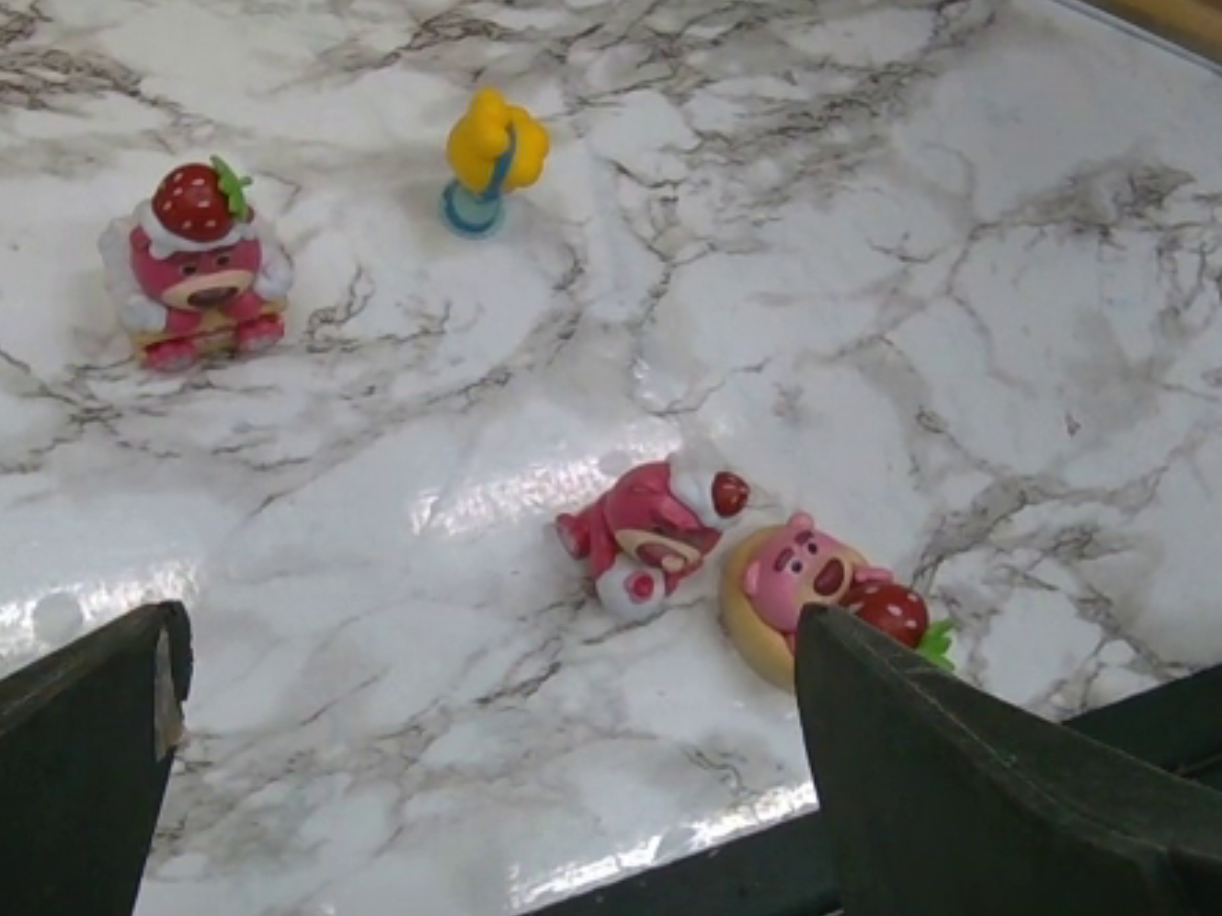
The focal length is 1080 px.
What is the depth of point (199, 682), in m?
0.325
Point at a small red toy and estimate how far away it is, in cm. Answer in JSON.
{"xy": [657, 522], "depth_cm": 32.4}
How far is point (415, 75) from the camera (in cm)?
39.2
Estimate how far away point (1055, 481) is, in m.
0.432
